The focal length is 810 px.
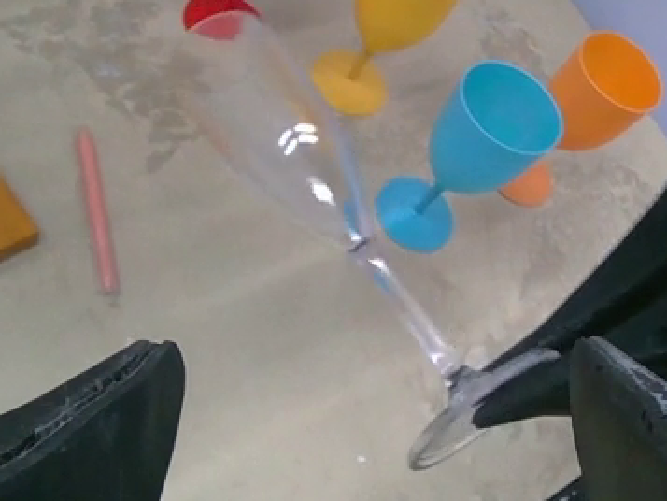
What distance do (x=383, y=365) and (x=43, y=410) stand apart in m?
0.533

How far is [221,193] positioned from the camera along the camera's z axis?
649 mm

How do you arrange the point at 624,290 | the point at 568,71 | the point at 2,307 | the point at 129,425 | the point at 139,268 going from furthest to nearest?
the point at 568,71
the point at 139,268
the point at 2,307
the point at 624,290
the point at 129,425

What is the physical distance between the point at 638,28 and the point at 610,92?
1.028 feet

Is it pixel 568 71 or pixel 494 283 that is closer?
pixel 568 71

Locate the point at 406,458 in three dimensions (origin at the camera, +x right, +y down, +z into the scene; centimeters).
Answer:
(5.6, 15.5, 60.3)

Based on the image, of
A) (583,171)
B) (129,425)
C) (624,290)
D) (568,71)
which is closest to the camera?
(129,425)

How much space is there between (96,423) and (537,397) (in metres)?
0.220

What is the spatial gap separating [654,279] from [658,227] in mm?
19

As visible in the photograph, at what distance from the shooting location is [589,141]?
66.8 centimetres

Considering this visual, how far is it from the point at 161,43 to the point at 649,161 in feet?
1.733

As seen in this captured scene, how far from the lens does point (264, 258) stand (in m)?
0.635

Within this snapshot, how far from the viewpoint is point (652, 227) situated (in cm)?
27.3

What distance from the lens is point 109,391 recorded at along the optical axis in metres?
0.117

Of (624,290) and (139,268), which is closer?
(624,290)

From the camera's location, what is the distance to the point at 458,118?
0.562m

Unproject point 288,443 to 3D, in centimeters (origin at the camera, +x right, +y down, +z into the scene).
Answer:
(-3.0, 13.6, 57.9)

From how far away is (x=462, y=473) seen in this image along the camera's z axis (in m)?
0.614

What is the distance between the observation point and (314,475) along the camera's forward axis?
1.887 ft

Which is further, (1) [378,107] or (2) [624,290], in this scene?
(1) [378,107]

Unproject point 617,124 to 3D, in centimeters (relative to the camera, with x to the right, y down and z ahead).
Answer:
(23.5, -10.4, 63.9)

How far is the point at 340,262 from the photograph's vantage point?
65.9 cm

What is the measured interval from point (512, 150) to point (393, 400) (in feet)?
0.701
